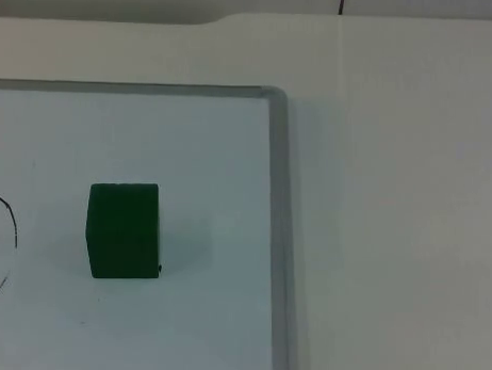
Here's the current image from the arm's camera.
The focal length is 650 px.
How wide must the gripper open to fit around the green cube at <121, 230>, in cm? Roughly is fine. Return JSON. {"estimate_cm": 5}
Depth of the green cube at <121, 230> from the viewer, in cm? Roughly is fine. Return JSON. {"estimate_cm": 43}
